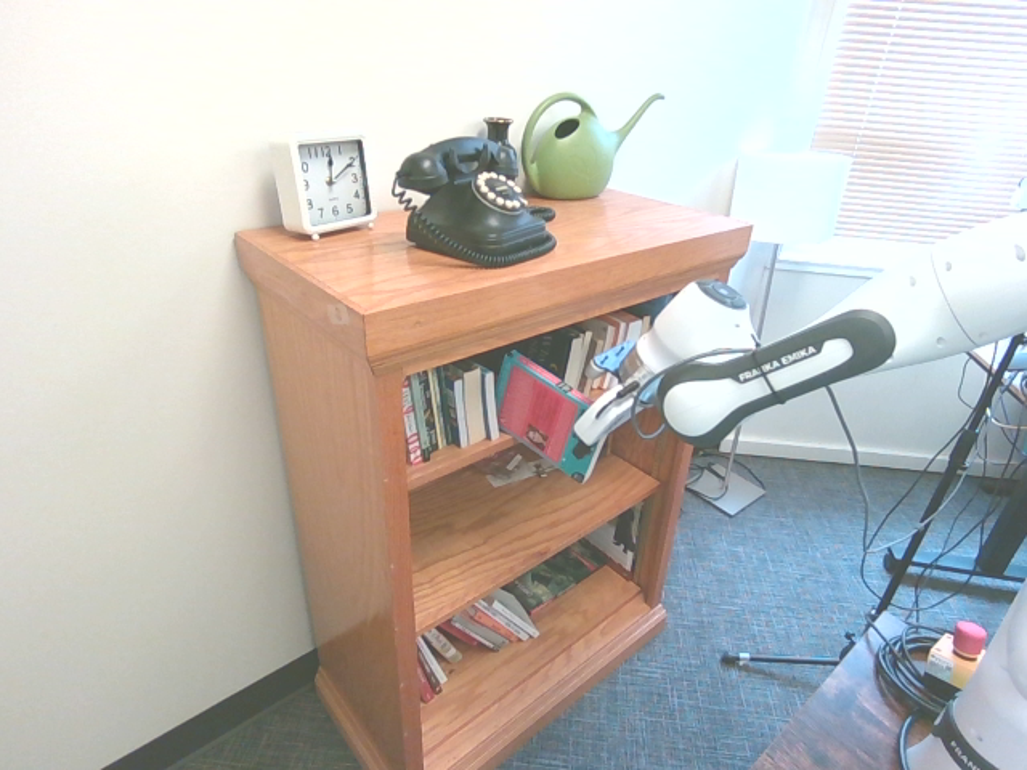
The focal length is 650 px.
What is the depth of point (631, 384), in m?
0.86
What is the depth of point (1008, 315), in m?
0.57
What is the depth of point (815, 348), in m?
0.64
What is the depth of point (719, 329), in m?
0.78
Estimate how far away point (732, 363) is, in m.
0.69
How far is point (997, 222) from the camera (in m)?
0.59
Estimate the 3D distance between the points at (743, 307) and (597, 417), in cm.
22.6
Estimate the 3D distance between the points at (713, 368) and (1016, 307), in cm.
26.8
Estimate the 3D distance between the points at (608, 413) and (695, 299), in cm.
18.1
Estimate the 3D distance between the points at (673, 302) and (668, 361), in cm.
7.5
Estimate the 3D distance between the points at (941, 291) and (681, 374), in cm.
25.6
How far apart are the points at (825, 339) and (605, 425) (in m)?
0.30
